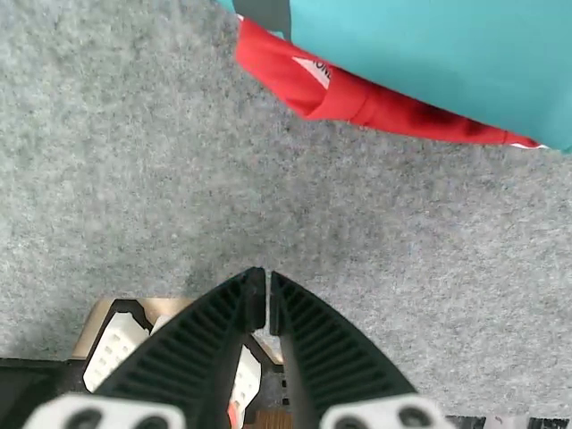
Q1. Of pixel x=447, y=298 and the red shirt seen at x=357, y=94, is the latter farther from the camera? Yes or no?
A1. No.

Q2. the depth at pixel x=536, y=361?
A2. 250mm.

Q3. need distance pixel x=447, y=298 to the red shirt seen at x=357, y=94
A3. 147mm.

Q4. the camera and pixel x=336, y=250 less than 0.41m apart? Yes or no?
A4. Yes.

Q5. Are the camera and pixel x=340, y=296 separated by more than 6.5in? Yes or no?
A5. Yes.

